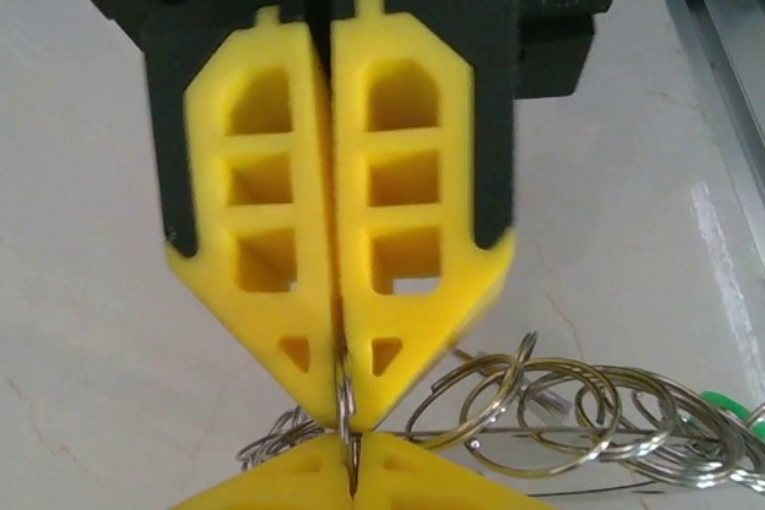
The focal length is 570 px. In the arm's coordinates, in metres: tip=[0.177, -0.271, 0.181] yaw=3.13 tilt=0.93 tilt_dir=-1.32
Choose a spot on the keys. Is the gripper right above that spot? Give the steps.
Keys: pixel (746, 441)
Where the gripper would land: (488, 496)
Error right in the image: about 0.088 m
Error up in the image: about 0.013 m
Image right, in the arm's axes = (cos(yaw), sin(yaw)) = (cos(3.13), sin(3.13)) = (-1.000, 0.012)
Image up, in the arm's axes = (-sin(yaw), cos(yaw)) = (-0.012, -1.000)
Move = error right * image right + error up * image up = 0.088 * (-1.000, 0.012) + 0.013 * (-0.012, -1.000) = (-0.088, -0.012) m
Target = tip + move = (0.177, -0.271) + (-0.088, -0.012) = (0.089, -0.283) m
Length of the move = sqrt((-0.088)^2 + (-0.012)^2) = 0.089 m
Lined up (within 0.02 m)? 0.089 >= 0.02, so no
